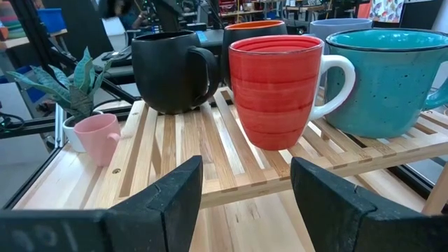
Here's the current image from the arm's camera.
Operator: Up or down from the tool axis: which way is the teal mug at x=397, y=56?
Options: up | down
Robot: up
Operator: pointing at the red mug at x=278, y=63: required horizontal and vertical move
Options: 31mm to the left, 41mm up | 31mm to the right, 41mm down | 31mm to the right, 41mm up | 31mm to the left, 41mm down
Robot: 31mm to the right, 41mm up
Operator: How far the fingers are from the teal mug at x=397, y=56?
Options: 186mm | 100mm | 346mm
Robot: 186mm
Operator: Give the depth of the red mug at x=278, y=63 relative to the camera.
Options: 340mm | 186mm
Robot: 186mm
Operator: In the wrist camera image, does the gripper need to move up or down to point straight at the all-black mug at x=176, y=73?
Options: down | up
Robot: up
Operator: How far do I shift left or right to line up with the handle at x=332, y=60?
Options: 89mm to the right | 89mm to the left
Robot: 89mm to the right
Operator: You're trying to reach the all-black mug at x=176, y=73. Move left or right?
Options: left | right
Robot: left
